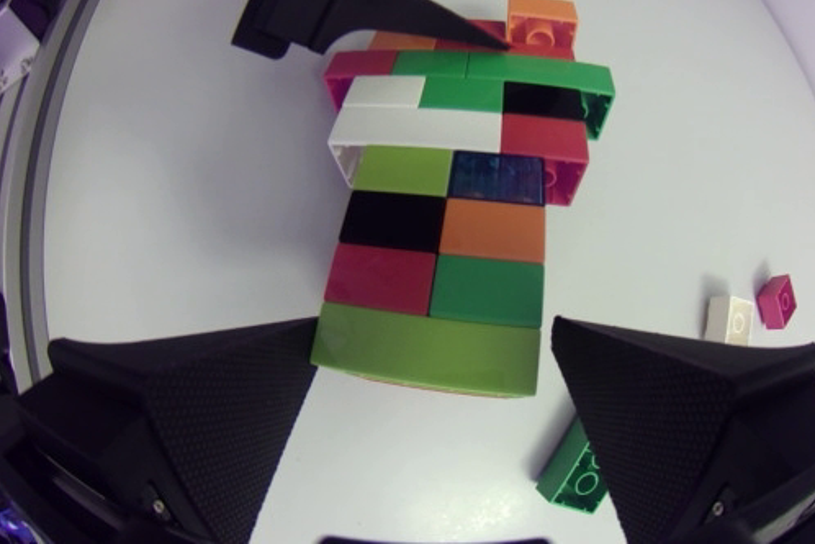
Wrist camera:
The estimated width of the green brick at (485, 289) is 2 centimeters.
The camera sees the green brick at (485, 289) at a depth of 10 centimeters.
